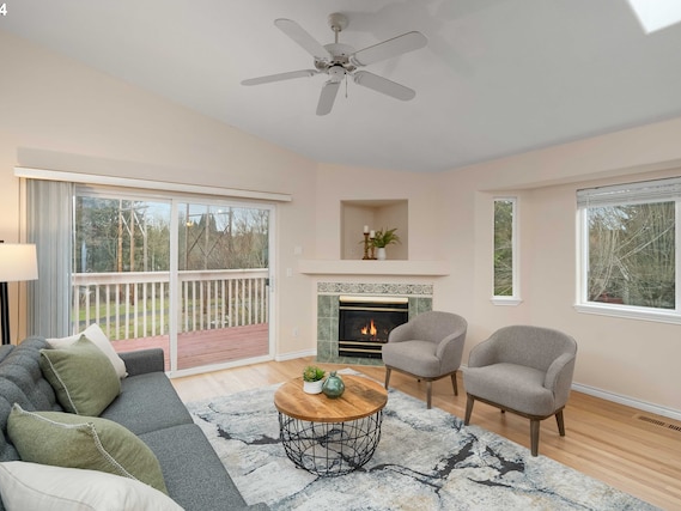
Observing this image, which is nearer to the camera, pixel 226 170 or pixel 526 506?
pixel 526 506

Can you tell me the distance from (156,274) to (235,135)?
1812 mm

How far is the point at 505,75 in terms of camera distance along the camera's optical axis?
2.57 meters

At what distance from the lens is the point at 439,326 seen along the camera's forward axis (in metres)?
3.86

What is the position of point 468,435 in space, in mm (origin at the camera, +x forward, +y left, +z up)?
(2799, -975, -1371)

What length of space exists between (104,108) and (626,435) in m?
5.34

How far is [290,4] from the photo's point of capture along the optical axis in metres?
2.18

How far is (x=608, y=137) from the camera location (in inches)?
125

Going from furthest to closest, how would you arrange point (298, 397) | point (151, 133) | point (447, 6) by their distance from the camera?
point (151, 133), point (298, 397), point (447, 6)

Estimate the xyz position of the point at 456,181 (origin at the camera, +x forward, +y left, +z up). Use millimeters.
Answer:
(4515, -1426, 914)

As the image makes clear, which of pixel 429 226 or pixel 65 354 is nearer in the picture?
pixel 65 354

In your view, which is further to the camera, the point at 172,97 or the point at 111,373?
the point at 172,97

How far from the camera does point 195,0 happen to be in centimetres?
232

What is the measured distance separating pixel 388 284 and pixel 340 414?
8.66 ft

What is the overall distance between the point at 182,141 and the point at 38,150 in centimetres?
124

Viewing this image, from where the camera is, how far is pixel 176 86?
3.51m

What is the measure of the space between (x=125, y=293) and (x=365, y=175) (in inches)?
124

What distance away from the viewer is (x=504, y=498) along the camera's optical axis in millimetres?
2087

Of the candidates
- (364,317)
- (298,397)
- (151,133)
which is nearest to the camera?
(298,397)

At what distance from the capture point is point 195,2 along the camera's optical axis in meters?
2.35

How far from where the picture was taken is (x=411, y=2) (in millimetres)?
2018

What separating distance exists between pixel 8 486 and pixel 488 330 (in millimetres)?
4228

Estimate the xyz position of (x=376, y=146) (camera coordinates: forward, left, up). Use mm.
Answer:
(4089, -398, 1219)
